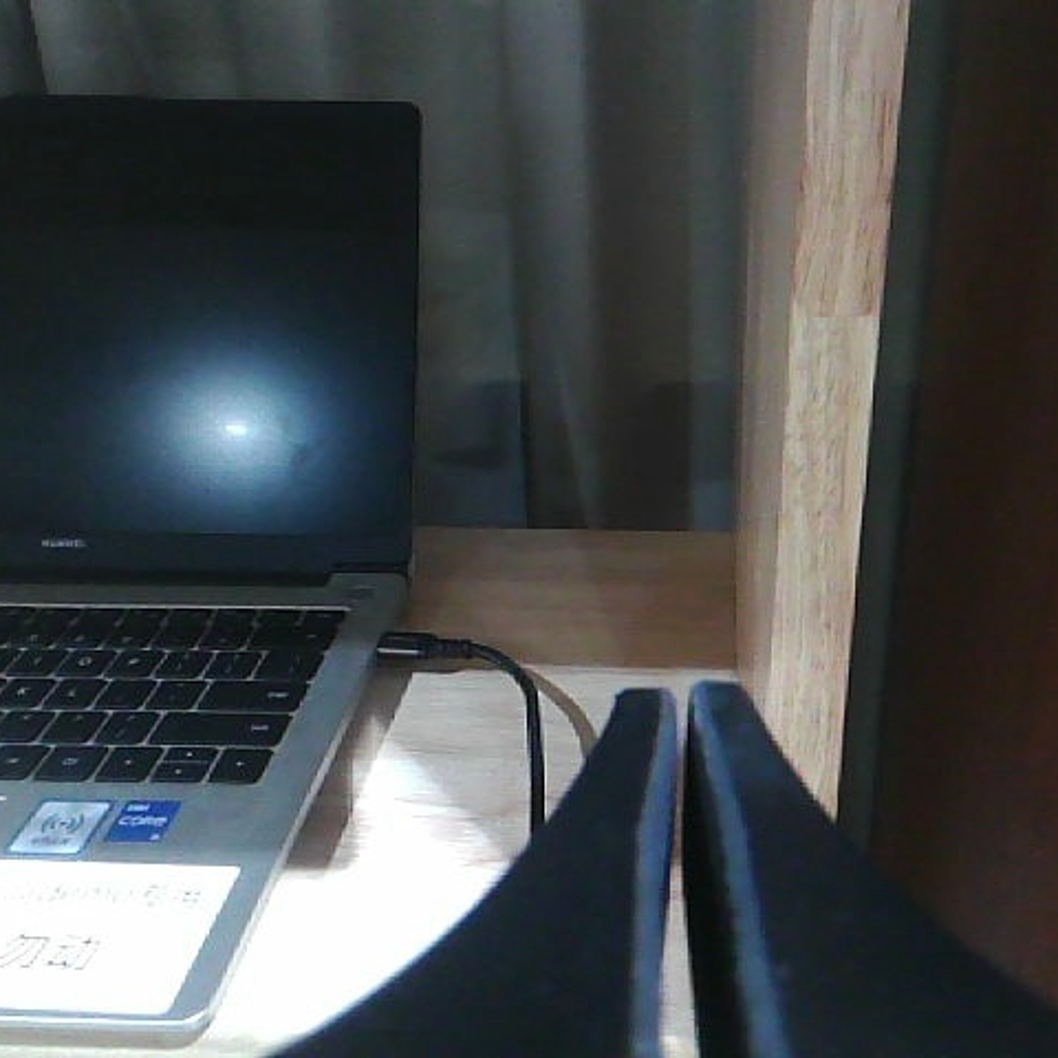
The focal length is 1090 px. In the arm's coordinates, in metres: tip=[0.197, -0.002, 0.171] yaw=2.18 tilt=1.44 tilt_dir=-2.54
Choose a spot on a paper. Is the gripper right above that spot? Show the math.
Paper: at (100, 937)
Going straight down, the gripper lands: below the image
Offset right in the image ≈ -0.156 m
Offset up in the image ≈ 0.125 m
Image right, in the arm's axes = (cos(yaw), sin(yaw)) = (cos(2.18), sin(2.18)) = (-0.572, 0.820)
Image up, in the arm's axes = (-sin(yaw), cos(yaw)) = (-0.820, -0.572)
Move = offset right * image right + offset up * image up = -0.156 * (-0.572, 0.820) + 0.125 * (-0.820, -0.572) = (-0.013, -0.199) m
New position = tip + move = (0.197, -0.002) + (-0.013, -0.199) = (0.184, -0.201) m
Length of the move = sqrt((-0.013)^2 + (-0.199)^2) = 0.199 m
Lined up (within 0.02 m)? 0.199 >= 0.02, so no
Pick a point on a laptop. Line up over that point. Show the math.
Laptop: at (195, 270)
Going straight down, the gripper lands: below the image
Offset right in the image ≈ -0.209 m
Offset up in the image ≈ 0.392 m
Image right, in the arm's axes = (cos(yaw), sin(yaw)) = (cos(2.18), sin(2.18)) = (-0.572, 0.820)
Image up, in the arm's axes = (-sin(yaw), cos(yaw)) = (-0.820, -0.572)
Move = offset right * image right + offset up * image up = -0.209 * (-0.572, 0.820) + 0.392 * (-0.820, -0.572) = (-0.202, -0.396) m
New position = tip + move = (0.197, -0.002) + (-0.202, -0.396) = (-0.005, -0.398) m
Length of the move = sqrt((-0.202)^2 + (-0.396)^2) = 0.445 m
Lined up before the move (within 0.02 m)? 0.445 >= 0.02, so no
